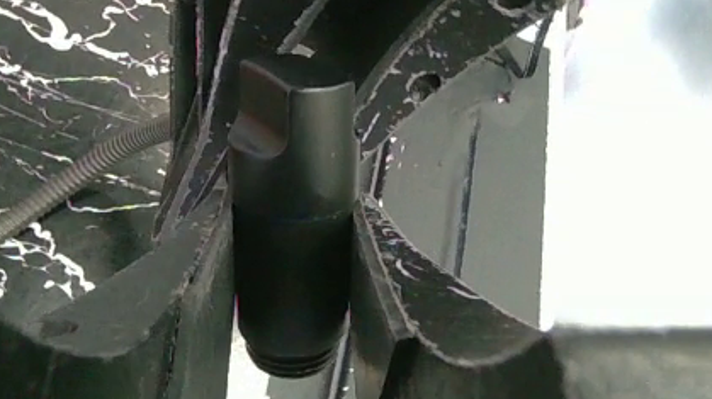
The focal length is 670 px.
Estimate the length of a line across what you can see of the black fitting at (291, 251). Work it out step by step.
True size ~ 6.5 cm
Endpoints: (291, 55), (291, 377)
Size in the image = 377 - 55 = 322 px
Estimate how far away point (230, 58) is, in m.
0.158
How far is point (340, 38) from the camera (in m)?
0.183
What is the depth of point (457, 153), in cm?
45.8
